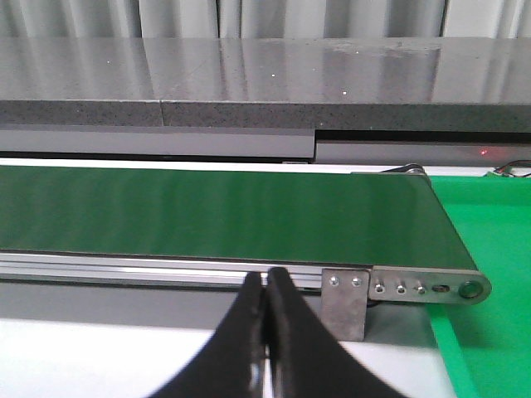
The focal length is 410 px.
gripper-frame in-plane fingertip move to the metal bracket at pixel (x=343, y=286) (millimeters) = right by 55 / down by 99
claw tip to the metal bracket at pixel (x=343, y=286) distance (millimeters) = 192
